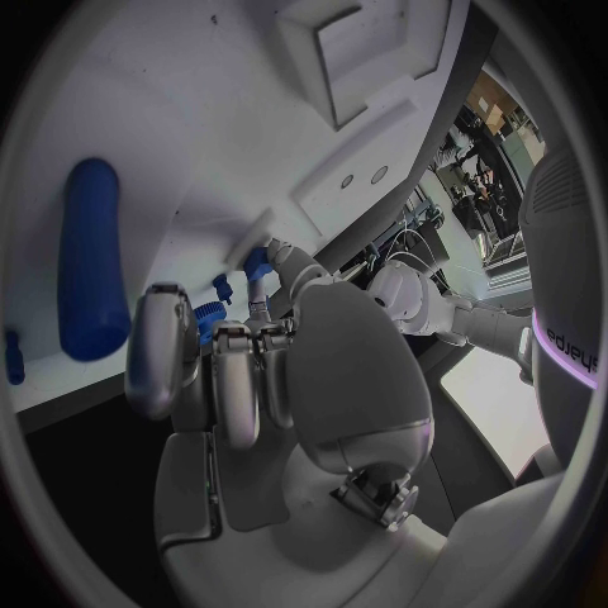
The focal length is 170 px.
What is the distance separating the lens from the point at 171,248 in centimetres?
7.6

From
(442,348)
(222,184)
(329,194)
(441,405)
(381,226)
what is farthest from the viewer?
(442,348)

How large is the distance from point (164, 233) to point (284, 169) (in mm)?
70

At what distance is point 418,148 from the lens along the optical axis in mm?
143

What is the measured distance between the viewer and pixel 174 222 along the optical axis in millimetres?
65

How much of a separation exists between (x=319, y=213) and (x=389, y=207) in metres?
0.285

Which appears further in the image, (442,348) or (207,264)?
(442,348)

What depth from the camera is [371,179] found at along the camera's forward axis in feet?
0.469

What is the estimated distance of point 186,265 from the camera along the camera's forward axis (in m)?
0.097

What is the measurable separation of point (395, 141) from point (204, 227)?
156mm

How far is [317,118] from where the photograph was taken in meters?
0.067

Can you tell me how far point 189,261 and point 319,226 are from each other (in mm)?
126

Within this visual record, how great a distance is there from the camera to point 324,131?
0.252 feet

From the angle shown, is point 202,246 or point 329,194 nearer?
point 202,246

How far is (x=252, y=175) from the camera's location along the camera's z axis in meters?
0.077

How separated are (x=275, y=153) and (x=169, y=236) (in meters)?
0.064

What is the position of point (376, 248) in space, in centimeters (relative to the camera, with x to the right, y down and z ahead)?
(61.6, -35.5, 126.2)

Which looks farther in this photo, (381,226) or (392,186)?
(381,226)

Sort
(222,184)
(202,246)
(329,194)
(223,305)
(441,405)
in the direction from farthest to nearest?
(441,405) → (223,305) → (329,194) → (202,246) → (222,184)

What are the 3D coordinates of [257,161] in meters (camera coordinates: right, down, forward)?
(-0.021, -0.057, 0.071)

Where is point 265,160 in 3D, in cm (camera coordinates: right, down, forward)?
(-1.8, -5.9, 7.4)

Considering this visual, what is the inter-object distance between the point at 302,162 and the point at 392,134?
7.8cm

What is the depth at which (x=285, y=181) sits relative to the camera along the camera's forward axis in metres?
0.097
